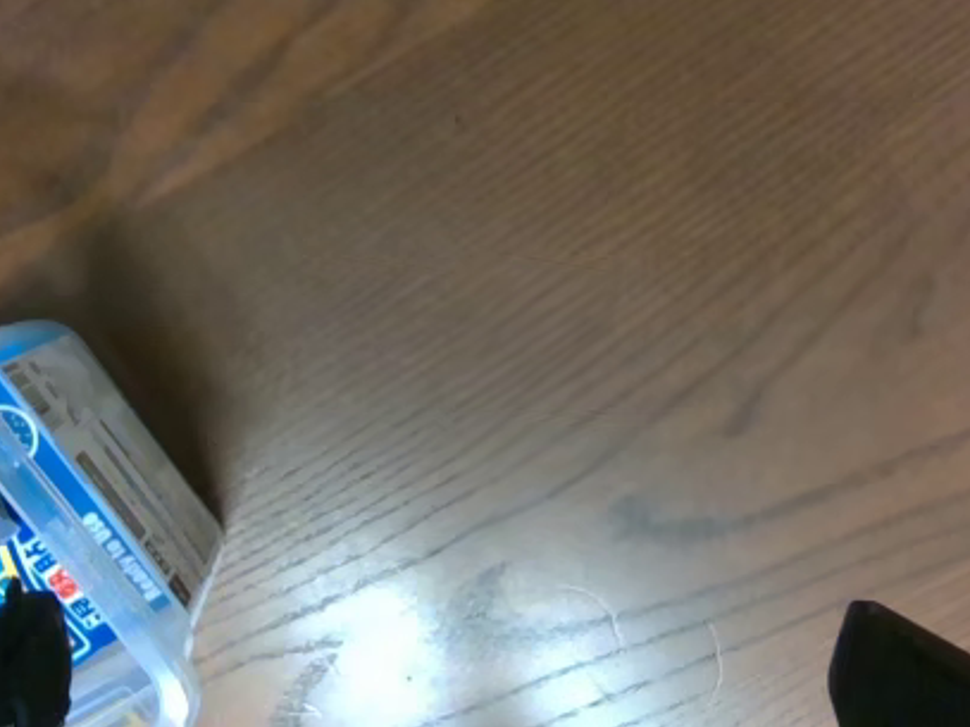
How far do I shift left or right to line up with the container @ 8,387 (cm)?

Left by 11.6 cm.

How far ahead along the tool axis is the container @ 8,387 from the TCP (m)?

0.110 m.

